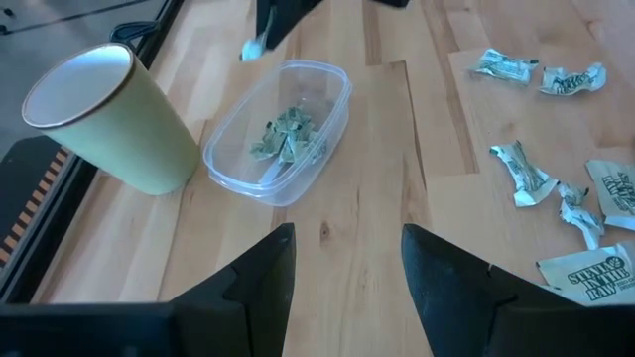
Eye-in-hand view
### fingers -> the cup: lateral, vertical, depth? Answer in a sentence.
To land the fingertips on the cup, translate the gripper 6.7 inches left, 1.1 inches up and 5.3 inches forward.

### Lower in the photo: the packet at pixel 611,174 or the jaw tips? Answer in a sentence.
The jaw tips are lower in the photo.

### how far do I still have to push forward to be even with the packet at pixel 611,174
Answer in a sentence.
The axial distance from the jaws to the packet at pixel 611,174 is 4.8 inches.

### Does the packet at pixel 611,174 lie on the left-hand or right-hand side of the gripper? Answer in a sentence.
Aligning the TCP with the packet at pixel 611,174 requires a shift to the right.

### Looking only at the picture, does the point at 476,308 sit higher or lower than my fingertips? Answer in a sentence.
In the picture, the point at 476,308 appears lower than the fingertips.

